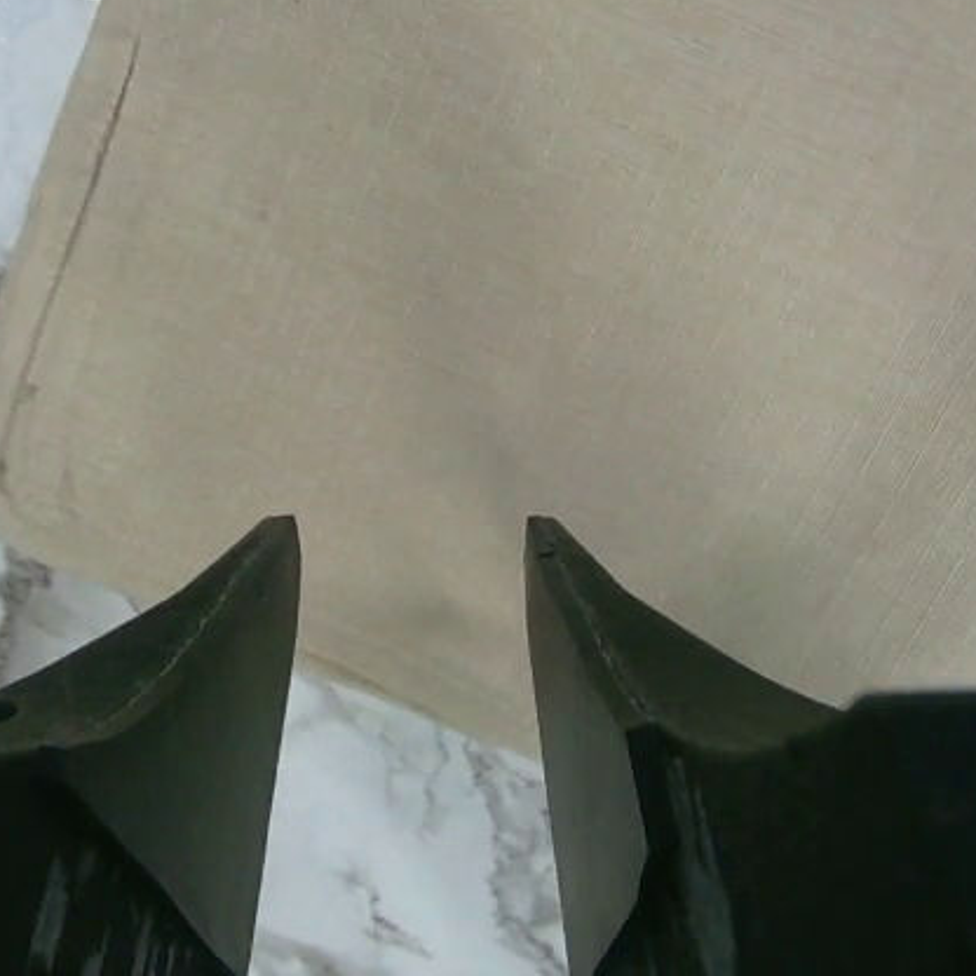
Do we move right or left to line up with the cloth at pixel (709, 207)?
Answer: right
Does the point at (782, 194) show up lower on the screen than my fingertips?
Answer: no
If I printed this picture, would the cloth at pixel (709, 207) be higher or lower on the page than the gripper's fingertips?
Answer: higher
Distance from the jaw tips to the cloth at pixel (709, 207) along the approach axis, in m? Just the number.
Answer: 0.085
